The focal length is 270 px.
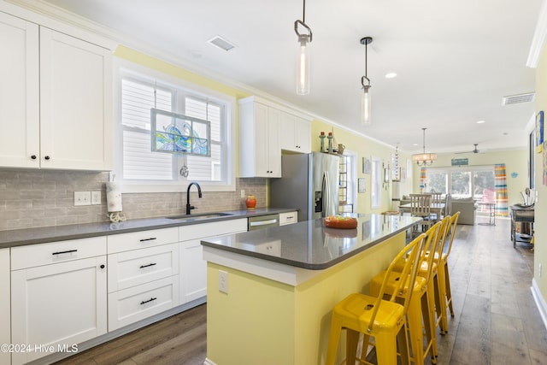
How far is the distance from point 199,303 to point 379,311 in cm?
202

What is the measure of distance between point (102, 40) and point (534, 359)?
4.11 metres

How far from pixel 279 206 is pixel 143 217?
81.5 inches

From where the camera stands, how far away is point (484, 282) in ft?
11.5

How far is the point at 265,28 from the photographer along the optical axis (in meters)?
2.49

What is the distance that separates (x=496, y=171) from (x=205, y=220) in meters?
12.0

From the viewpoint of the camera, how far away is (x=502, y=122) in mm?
6070

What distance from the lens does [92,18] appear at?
2.39 m

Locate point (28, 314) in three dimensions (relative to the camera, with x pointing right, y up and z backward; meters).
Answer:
(-1.57, -0.84, -1.76)

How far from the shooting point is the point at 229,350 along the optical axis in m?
1.61

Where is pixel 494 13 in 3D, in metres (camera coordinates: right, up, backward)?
(1.82, 1.39, -2.26)

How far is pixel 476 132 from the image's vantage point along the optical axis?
7109 millimetres

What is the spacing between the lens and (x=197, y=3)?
7.15 ft

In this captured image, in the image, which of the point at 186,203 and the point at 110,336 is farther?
the point at 186,203

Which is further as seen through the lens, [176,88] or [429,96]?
[429,96]

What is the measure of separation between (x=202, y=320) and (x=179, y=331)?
0.24 m

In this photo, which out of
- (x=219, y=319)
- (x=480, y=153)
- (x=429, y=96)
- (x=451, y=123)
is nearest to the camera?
(x=219, y=319)

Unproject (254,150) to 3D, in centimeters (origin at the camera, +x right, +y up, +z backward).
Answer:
(-26, 44, -378)

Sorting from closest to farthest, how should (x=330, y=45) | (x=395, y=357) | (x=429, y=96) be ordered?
(x=395, y=357) < (x=330, y=45) < (x=429, y=96)

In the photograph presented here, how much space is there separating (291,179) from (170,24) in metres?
2.55

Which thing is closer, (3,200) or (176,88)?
(3,200)

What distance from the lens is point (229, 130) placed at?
12.4 feet

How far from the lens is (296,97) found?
4.40m
